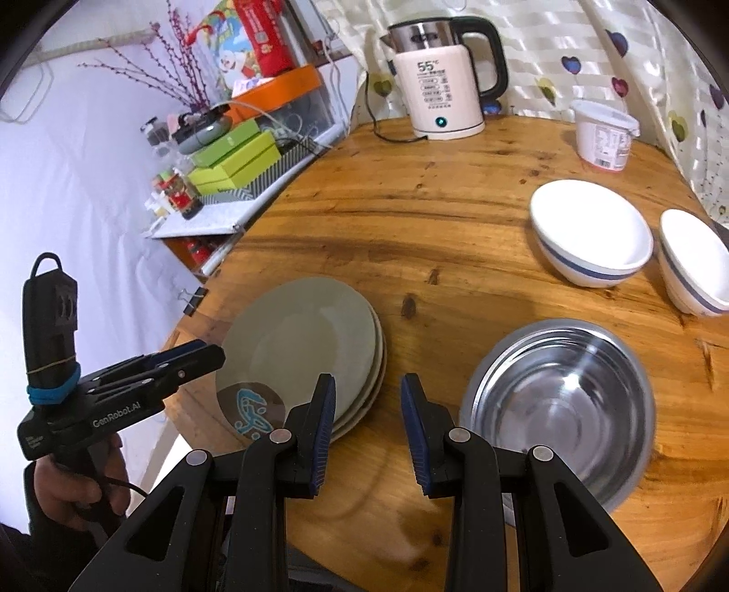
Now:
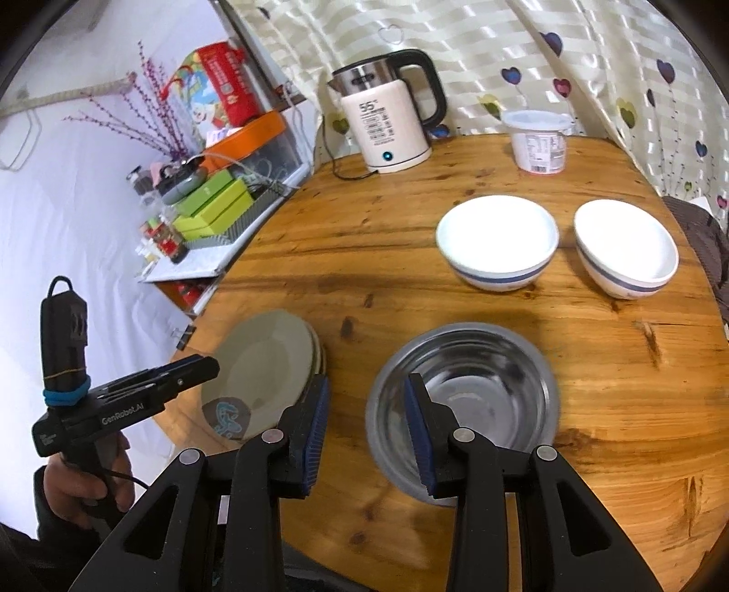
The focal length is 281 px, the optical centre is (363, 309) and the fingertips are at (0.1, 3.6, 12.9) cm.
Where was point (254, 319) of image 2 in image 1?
[288, 285]
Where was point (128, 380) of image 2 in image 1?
[123, 369]
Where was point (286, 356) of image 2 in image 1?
[332, 335]
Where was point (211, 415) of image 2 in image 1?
[229, 406]
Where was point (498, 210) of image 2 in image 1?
[587, 198]
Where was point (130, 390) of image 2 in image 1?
[125, 385]
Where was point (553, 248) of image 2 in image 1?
[649, 250]
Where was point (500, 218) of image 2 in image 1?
[590, 206]
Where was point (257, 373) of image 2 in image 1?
[292, 354]
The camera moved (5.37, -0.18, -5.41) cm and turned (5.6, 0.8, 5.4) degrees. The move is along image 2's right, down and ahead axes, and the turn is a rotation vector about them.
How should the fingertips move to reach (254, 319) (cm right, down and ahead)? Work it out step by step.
In image 1: (288, 285)
Lens distortion: too large to triangulate
Depth by eye ≈ 31.1 cm
Right of the camera ≈ -12.8 cm
Down from the camera ≈ 1.2 cm
From the fingertips = (right, down, depth) − fingertips = (-12.8, 1.2, 31.1) − (0.1, 3.6, 12.9) = (-12.9, -2.4, 18.2) cm
Would closing now pinch that exact spot? no
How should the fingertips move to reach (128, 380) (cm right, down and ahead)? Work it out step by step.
In image 1: (123, 369)
Lens distortion: too large to triangulate
Depth by eye ≈ 18.0 cm
Right of the camera ≈ -21.2 cm
Down from the camera ≈ 6.4 cm
From the fingertips = (right, down, depth) − fingertips = (-21.2, 6.4, 18.0) − (0.1, 3.6, 12.9) = (-21.3, 2.8, 5.1) cm
Would closing now pinch that exact spot? no
